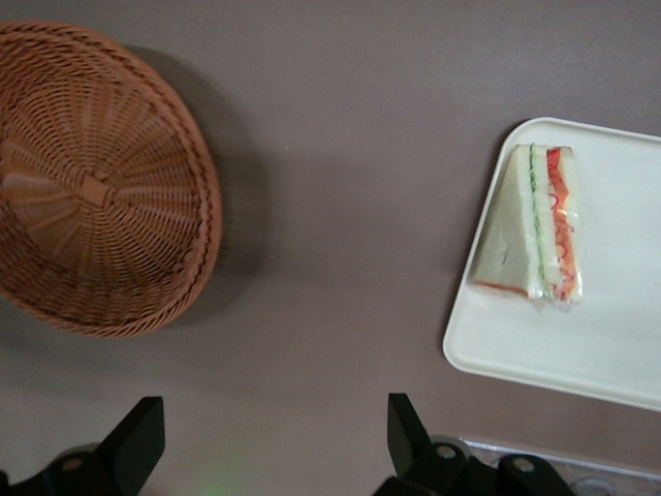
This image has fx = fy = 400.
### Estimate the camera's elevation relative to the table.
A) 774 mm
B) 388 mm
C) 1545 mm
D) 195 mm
B) 388 mm

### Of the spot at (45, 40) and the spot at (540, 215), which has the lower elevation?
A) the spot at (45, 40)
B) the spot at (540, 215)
A) the spot at (45, 40)

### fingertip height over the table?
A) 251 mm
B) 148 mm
A) 251 mm

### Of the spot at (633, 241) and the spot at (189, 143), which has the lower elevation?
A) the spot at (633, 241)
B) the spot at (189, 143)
A) the spot at (633, 241)

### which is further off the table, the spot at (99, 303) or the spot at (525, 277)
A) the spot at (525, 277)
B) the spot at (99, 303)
A) the spot at (525, 277)

